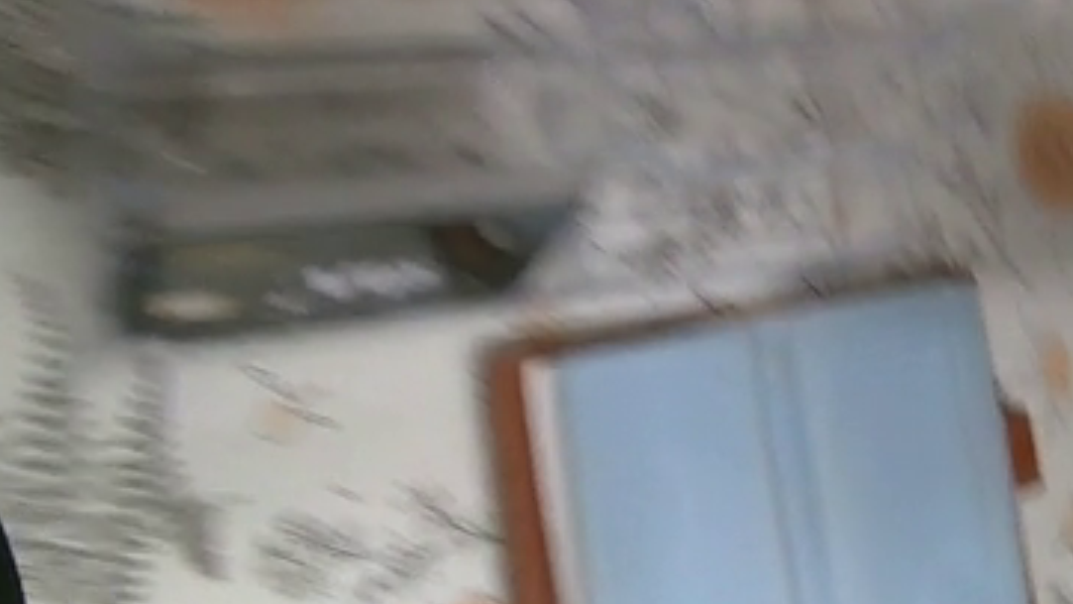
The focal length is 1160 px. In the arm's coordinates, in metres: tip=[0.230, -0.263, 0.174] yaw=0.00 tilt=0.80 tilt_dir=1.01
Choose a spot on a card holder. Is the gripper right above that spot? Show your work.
Card holder: pixel (768, 519)
Where the gripper would land: (185, 447)
Error right in the picture: about 0.136 m
Error up in the picture: about -0.021 m
Picture right, in the arm's axes = (cos(yaw), sin(yaw)) = (cos(0.00), sin(0.00)) = (1.000, 0.000)
Picture up, in the arm's axes = (-sin(yaw), cos(yaw)) = (0.000, 1.000)
Move = error right * picture right + error up * picture up = 0.136 * (1.000, 0.000) + (-0.021) * (0.000, 1.000) = (0.136, -0.021) m
Target = tip + move = (0.230, -0.263) + (0.136, -0.021) = (0.366, -0.284) m
Length of the move = sqrt(0.136^2 + (-0.021)^2) = 0.138 m
Lined up (within 0.02 m)? 0.138 >= 0.02, so no
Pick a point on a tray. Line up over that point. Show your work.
Tray: pixel (307, 87)
Where the gripper would land: (185, 447)
Error right in the picture: about 0.023 m
Error up in the picture: about 0.078 m
Picture right, in the arm's axes = (cos(yaw), sin(yaw)) = (cos(0.00), sin(0.00)) = (1.000, 0.000)
Picture up, in the arm's axes = (-sin(yaw), cos(yaw)) = (0.000, 1.000)
Move = error right * picture right + error up * picture up = 0.023 * (1.000, 0.000) + 0.078 * (0.000, 1.000) = (0.023, 0.078) m
Target = tip + move = (0.230, -0.263) + (0.023, 0.078) = (0.253, -0.185) m
Length of the move = sqrt(0.023^2 + 0.078^2) = 0.081 m
Lined up already (within 0.02 m)? 0.081 >= 0.02, so no
